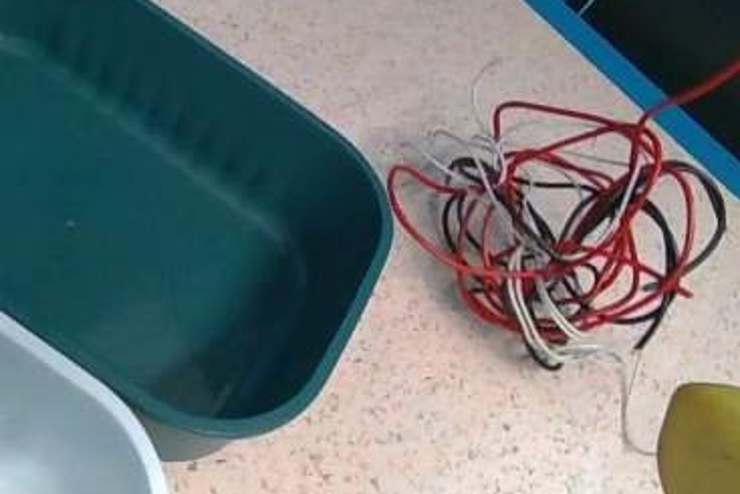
Q: Hit the teal tub @ (x=79, y=168) from its left side, as seen in the image: would it move toward the picture's middle?
A: yes B: no
A: A: yes
Q: If the frame stays fixed, which way must the picture move to put the teal tub @ (x=79, y=168) in the centre, left or right?
A: right B: left
A: A: right
